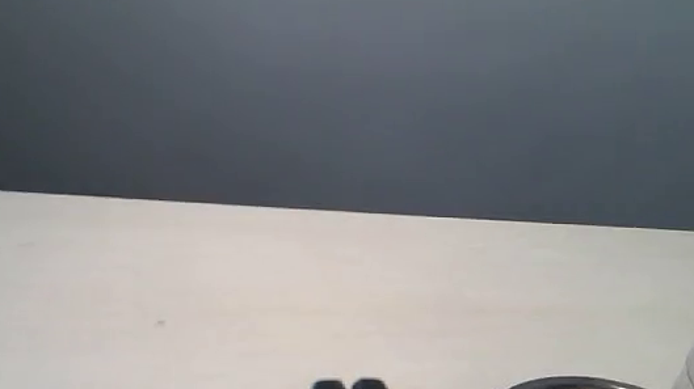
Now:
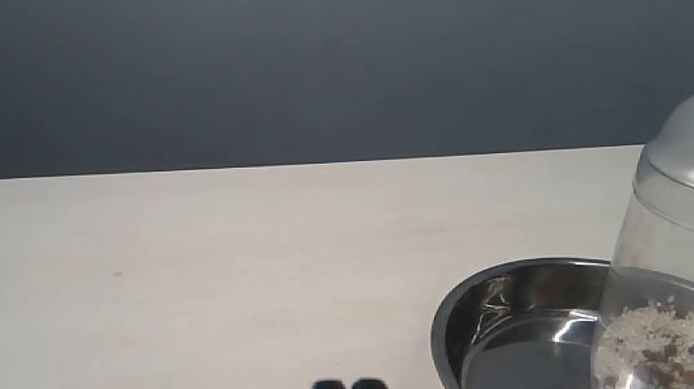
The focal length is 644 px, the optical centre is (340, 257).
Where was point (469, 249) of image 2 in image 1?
[509, 338]
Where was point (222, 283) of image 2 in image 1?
[263, 347]
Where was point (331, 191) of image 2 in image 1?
[380, 249]
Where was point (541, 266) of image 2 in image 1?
[579, 384]
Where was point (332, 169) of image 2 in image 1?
[385, 222]
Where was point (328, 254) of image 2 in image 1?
[369, 325]
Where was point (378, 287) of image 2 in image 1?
[414, 372]
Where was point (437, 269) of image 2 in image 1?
[475, 358]
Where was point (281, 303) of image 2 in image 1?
[317, 378]
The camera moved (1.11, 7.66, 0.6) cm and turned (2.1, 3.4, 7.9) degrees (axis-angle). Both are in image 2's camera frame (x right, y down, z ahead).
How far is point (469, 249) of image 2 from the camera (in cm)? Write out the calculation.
In image 1: (509, 338)
Lens distortion: small
With the camera's turn undone = (509, 338) rotated by (-2.1, -3.4, -7.9) degrees = (481, 339)
Disparity in y = 339 - 249 = 90 px
Pixels from centre = 339 - 257 = 82 px
Depth = (focal length * move down - pixels from centre * move ahead) / disparity = (644 * 7.66 - 82 * 0.6) / 90 = (4933.04 - 49.2) / 90 = 4883.84 / 90 = 54.3 cm
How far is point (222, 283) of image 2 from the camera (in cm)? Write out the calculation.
In image 1: (263, 347)
Lens distortion: small
With the camera's turn undone = (263, 347) rotated by (-2.1, -3.4, -7.9) degrees = (238, 385)
Disparity in y = 385 - 283 = 102 px
Pixels from centre = 385 - 257 = 128 px
Depth = (focal length * move down - pixels from centre * move ahead) / disparity = (644 * 7.66 - 128 * 0.6) / 102 = (4933.04 - 76.8) / 102 = 4856.24 / 102 = 47.6 cm
